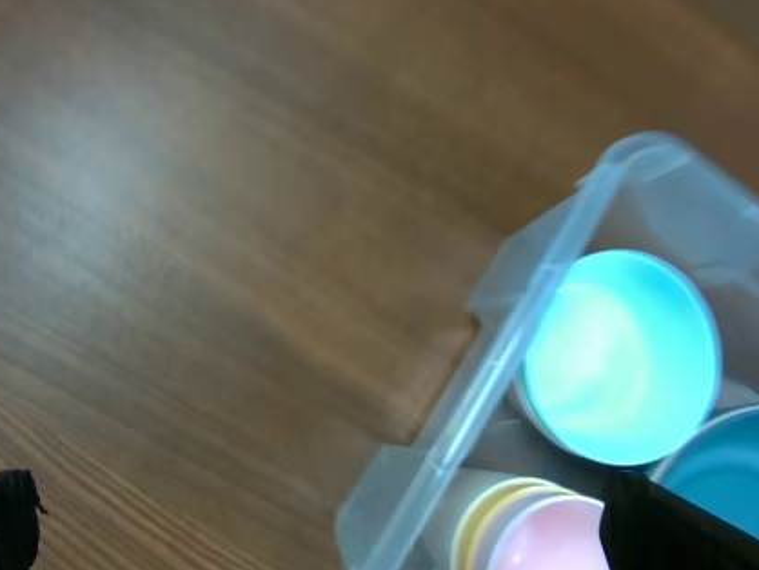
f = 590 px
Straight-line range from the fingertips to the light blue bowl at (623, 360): 34.1cm.
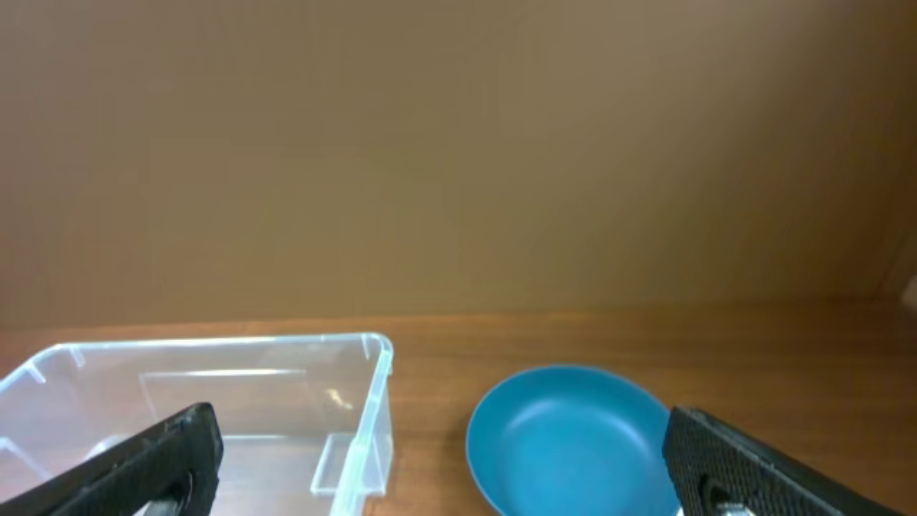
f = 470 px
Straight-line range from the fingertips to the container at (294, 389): 44.6cm.
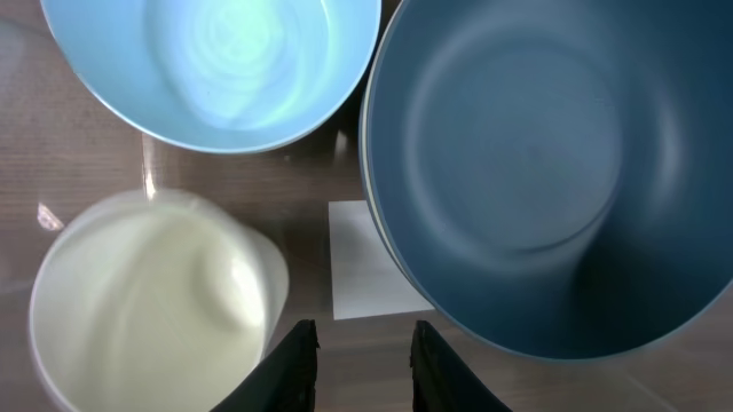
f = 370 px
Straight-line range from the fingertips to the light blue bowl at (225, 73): 15.3cm.
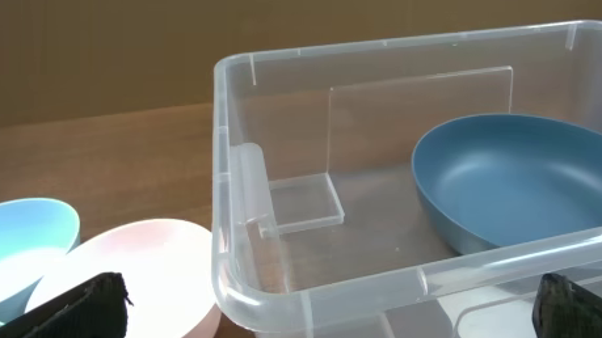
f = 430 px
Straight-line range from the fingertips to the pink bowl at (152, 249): 25.7cm.
